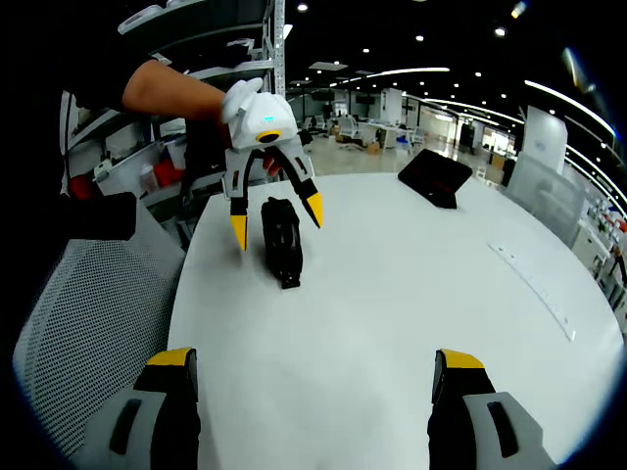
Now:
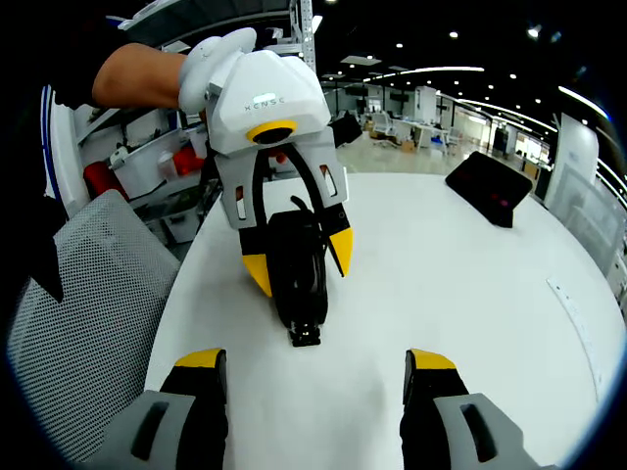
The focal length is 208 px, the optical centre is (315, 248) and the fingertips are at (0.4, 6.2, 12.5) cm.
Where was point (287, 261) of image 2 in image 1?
[274, 223]
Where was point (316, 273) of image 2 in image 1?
[294, 236]
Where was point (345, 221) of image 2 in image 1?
[314, 189]
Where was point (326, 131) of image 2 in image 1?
[296, 137]
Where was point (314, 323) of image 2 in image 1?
[294, 271]
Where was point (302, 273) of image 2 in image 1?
[285, 235]
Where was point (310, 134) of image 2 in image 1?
[287, 140]
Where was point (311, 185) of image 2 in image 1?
[289, 170]
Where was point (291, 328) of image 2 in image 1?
[280, 274]
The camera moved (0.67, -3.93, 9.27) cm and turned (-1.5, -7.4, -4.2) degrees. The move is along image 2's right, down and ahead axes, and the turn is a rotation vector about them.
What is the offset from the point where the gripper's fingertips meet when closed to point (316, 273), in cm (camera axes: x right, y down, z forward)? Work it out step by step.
Same point in image 1: (294, 236)
Lens distortion: small
Corrected for the turn = (294, 236) rotated by (1.5, 7.4, 4.2) degrees = (322, 230)
Parallax in y = 230 − 273 = -43 px
Pixels from centre = 230 − 248 = -18 px
Depth = (focal length × move down − pixels from centre × move ahead) / parallax = (208 × (-3.93) − (-18) × 9.27) / (-43) = (-817.44 − (-166.86)) / (-43) = -650.58 / (-43) = 15.1 cm
Right of the camera = (x − centre x) × depth / focal length = (316 − 315) × 15.1 / 208 = 0.1 cm
Down from the camera = (y − centre y) × depth / focal length = (273 − 248) × 15.1 / 208 = 1.8 cm
From the fingertips = (right, down, depth) − fingertips = (0.1, 1.8, 15.1) − (0.4, 6.2, 12.5) = (-0.3, -4.4, 2.6) cm
If I closed now, would that point be between the fingertips? no
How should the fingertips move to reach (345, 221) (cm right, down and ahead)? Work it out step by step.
Same point in image 1: (314, 189)
Lens distortion: too large to triangulate
Depth ≈ 17.0 cm
Right of the camera = (x − centre x) × depth / focal length = (345 − 315) × 17.0 / 208 = 2.5 cm
Down from the camera = (y − centre y) × depth / focal length = (221 − 248) × 17.0 / 208 = -2.2 cm
From the fingertips = (right, down, depth) − fingertips = (2.5, -2.2, 17.0) − (0.4, 6.2, 12.5) = (2.1, -8.4, 4.5) cm
If I closed now, would that point be between the fingertips? no
